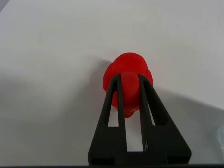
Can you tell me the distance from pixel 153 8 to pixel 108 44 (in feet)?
0.262

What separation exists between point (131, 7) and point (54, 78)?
129 millimetres

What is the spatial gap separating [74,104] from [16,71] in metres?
0.076

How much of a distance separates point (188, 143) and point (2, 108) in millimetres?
191

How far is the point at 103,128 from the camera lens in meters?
0.076

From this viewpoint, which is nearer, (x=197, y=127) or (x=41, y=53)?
(x=197, y=127)

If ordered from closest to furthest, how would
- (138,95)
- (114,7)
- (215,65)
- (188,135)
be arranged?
(138,95) < (188,135) < (215,65) < (114,7)

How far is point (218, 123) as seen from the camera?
150 millimetres

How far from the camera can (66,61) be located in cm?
17.2

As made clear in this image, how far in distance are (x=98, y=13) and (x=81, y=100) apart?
11.2 cm

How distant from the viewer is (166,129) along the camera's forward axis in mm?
73

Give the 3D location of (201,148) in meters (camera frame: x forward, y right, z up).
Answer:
(0.144, 0.089, -0.064)

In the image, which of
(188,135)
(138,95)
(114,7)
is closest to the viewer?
(138,95)

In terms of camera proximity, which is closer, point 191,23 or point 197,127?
point 197,127

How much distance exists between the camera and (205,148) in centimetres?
14.3

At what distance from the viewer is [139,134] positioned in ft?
0.486

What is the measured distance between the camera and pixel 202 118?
0.152 meters

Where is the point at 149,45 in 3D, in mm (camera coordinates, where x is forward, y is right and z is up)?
(177, 45, 46)

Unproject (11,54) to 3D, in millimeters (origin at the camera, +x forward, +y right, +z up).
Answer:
(175, -114, 33)

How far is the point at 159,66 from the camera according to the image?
169mm

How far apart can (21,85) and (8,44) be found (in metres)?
0.054

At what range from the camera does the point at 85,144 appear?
0.146m
